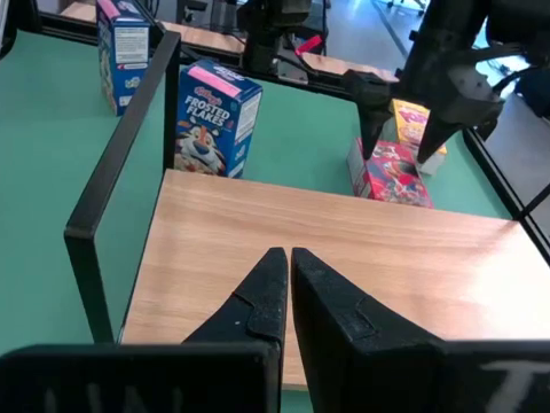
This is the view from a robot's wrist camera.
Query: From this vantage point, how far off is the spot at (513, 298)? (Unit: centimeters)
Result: 35.7cm
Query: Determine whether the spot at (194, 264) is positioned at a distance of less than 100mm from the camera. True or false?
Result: false
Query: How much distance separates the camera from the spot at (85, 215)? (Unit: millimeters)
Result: 144mm
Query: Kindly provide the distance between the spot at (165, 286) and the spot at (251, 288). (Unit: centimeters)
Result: 22.1cm
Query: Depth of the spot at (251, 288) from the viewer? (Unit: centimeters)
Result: 7.8cm
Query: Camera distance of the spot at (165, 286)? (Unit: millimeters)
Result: 280mm
